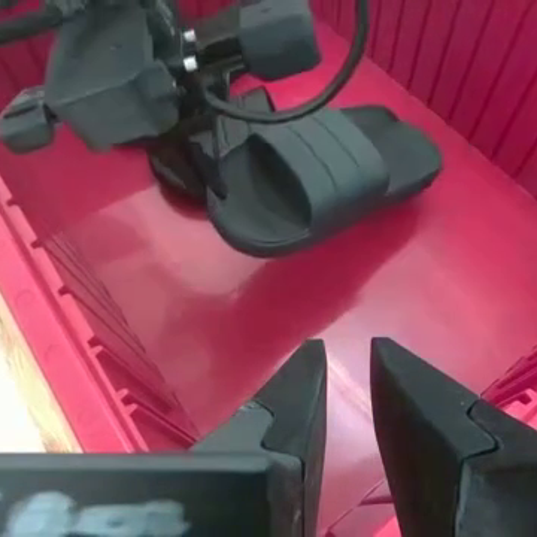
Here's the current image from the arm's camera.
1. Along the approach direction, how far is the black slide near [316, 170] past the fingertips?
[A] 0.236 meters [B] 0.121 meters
A
